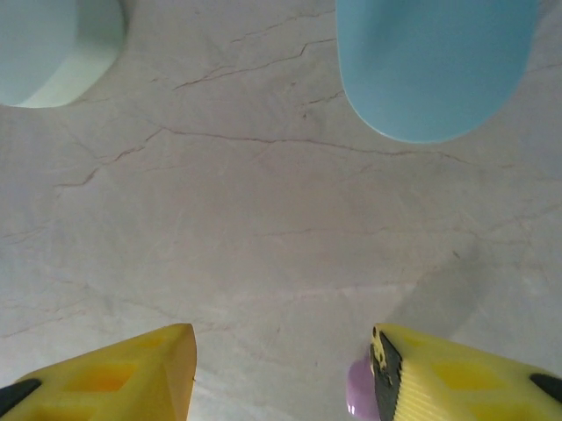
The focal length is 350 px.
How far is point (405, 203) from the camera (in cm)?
10.9
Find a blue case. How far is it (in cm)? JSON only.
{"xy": [431, 62], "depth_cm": 7.5}
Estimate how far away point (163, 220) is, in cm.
14.4
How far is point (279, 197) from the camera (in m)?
0.123
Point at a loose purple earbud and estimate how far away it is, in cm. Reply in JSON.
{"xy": [360, 391], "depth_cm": 12.4}
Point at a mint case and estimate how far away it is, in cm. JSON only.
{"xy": [53, 44], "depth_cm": 10.8}
